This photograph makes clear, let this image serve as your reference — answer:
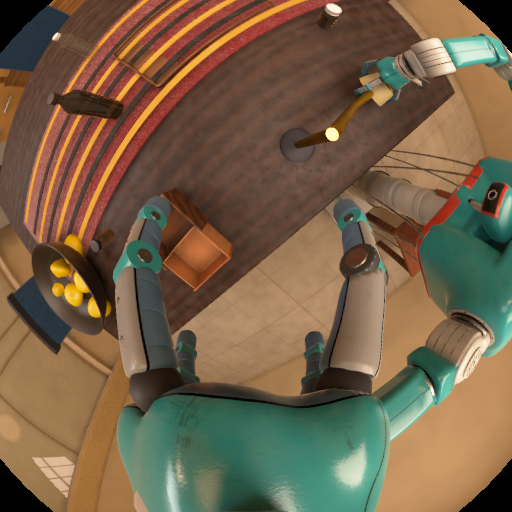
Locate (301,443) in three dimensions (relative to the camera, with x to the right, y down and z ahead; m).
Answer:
(0.008, 0.031, 0.021)

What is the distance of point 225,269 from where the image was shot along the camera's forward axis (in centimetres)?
58.9

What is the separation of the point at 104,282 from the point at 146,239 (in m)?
0.791

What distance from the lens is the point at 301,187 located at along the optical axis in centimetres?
48.1

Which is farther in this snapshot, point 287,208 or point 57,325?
point 57,325

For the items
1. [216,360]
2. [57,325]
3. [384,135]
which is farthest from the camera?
[216,360]

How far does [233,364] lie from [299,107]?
2460mm

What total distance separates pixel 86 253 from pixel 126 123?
48.4cm

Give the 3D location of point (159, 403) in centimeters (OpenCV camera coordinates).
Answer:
(-1.8, 2.8, 2.7)

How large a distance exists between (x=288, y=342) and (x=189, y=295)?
64.01 inches

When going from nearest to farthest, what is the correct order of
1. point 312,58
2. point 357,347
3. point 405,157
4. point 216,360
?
1. point 357,347
2. point 312,58
3. point 405,157
4. point 216,360

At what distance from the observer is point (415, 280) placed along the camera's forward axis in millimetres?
1522

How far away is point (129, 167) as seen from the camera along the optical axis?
436 millimetres

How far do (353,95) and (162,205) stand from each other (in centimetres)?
57.2

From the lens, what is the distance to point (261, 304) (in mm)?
1676

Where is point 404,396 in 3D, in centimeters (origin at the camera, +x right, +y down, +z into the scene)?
(19.9, 18.8, 16.1)

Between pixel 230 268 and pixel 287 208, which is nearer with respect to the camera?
pixel 287 208

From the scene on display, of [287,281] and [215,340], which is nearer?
[287,281]

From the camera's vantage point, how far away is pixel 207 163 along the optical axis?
0.448 m

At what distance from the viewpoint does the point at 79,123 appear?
1.098ft

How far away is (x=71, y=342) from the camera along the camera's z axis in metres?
1.286

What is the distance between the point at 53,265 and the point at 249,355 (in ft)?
6.674

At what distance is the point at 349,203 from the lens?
9.0 cm
